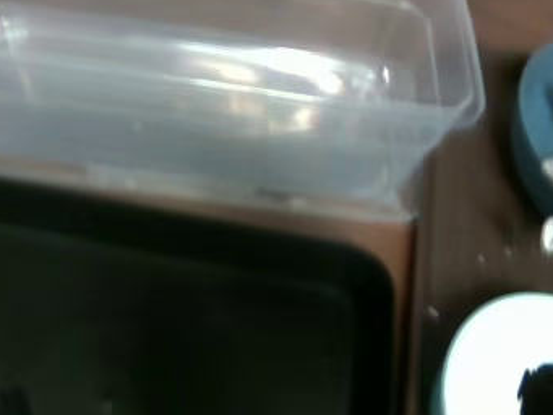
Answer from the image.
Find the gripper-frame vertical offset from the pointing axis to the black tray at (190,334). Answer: down: 11.9 cm
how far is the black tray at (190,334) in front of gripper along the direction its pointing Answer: approximately 15.9 cm
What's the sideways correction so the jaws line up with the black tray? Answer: left: 4.4 cm
